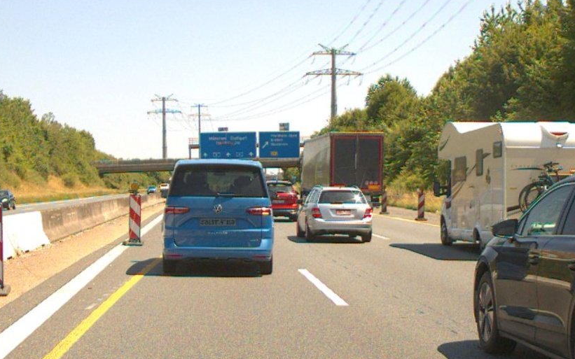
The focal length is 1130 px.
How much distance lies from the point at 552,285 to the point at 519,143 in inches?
577

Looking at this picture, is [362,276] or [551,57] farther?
[551,57]

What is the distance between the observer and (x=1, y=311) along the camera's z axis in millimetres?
13066

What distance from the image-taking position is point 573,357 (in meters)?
8.36

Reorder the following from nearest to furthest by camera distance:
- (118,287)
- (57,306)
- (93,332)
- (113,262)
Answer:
(93,332) < (57,306) < (118,287) < (113,262)

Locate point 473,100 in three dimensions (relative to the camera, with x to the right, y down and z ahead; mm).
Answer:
(12827, -5223, 79077)

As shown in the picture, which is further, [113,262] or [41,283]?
[113,262]

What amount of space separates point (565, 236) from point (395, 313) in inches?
199

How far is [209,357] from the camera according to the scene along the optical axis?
990 centimetres

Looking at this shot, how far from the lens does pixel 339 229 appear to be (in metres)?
29.6

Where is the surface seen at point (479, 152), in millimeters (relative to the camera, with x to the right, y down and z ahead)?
(4292, -570, 25573)

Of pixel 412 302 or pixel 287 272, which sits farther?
pixel 287 272

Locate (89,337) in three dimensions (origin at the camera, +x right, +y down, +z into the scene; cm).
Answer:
(-194, 147, 1097)

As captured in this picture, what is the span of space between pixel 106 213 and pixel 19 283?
29.2 metres

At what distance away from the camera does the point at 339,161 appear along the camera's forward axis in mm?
53653

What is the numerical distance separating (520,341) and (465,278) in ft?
28.9

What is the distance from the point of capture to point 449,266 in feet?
69.2

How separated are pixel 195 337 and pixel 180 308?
2.47m

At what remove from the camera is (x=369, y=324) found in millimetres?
12316

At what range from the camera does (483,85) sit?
7717 cm

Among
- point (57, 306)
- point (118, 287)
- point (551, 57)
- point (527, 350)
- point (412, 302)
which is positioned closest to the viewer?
point (527, 350)

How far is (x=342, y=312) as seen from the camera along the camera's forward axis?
44.1 feet

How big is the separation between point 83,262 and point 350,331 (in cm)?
1035
